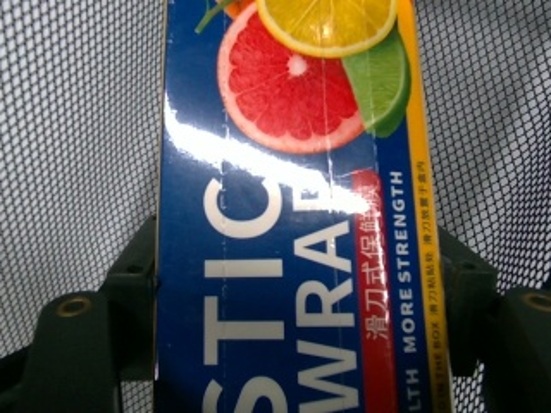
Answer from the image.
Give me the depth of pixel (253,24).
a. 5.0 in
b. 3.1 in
b

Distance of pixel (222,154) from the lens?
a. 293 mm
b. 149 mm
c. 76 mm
c

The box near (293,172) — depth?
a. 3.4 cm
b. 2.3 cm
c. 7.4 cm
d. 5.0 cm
c

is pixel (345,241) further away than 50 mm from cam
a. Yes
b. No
a

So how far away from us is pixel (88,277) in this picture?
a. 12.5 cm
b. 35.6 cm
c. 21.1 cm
c

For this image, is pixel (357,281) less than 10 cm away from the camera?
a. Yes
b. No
a

